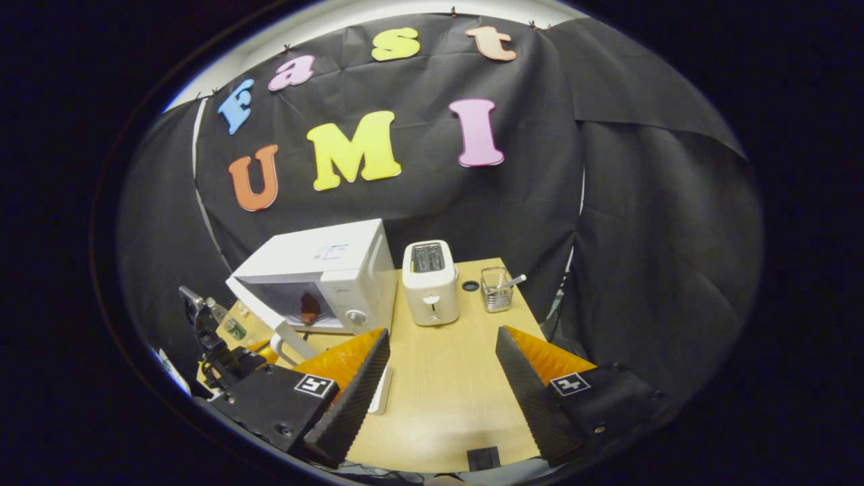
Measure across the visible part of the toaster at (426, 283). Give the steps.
True size ≈ 12.7 cm
Opposite edges: (402, 284), (456, 282)
Size in the image = √((456 − 402)² + (284 − 282)²) = 54 px
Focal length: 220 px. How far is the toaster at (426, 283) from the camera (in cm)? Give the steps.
Depth = focal length × true size ÷ size in the image = 220 × 12.7 ÷ 54 = 51.7 cm
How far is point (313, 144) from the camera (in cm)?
67.7
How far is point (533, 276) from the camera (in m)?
1.03
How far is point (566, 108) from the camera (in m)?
0.60
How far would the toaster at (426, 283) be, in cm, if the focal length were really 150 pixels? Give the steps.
Depth = focal length × true size ÷ size in the image = 150 × 12.7 ÷ 54 = 35.3 cm
